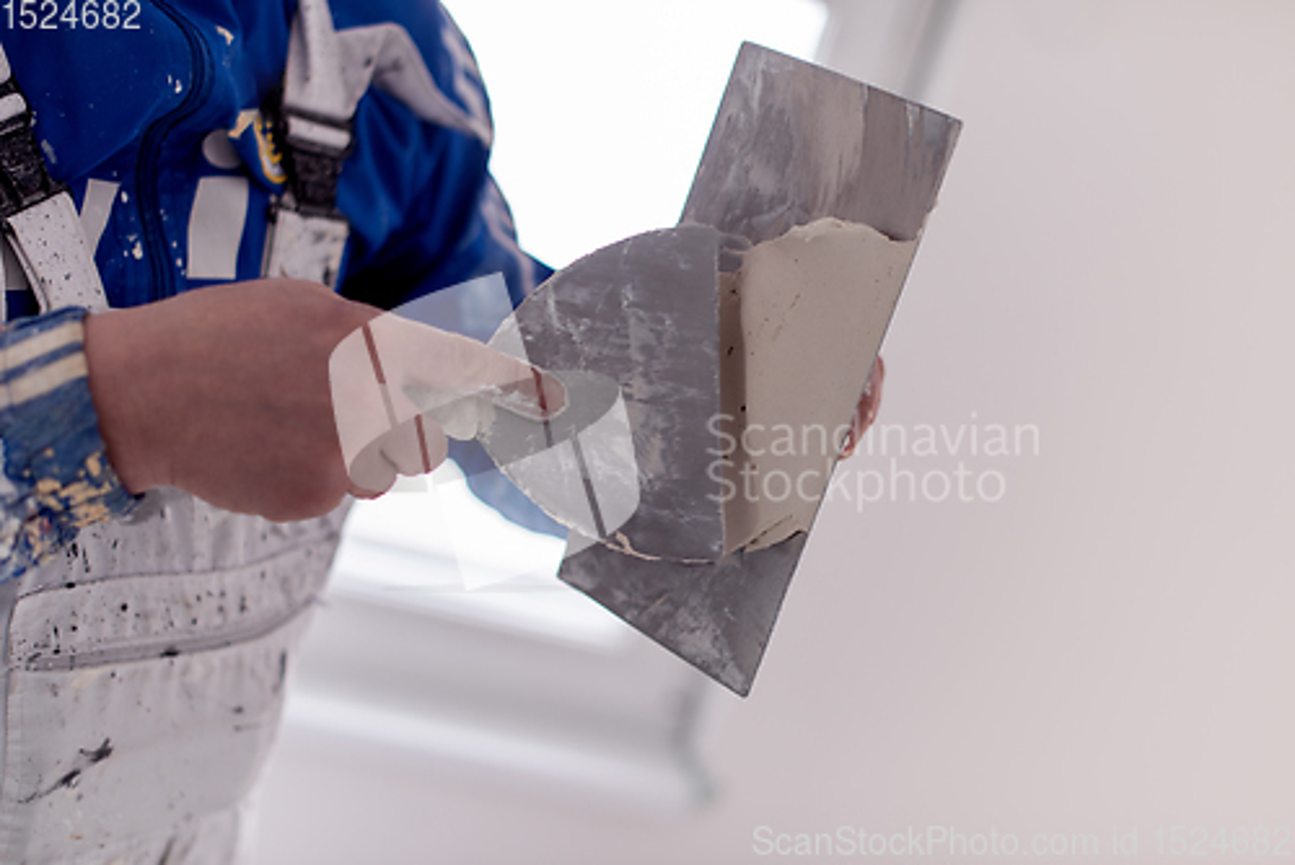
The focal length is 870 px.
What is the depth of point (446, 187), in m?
0.546
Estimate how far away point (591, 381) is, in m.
0.366
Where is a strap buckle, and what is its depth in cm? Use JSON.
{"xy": [314, 156], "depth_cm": 45.1}
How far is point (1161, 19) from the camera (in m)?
0.632
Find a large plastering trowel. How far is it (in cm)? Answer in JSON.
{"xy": [729, 356], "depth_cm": 37.9}
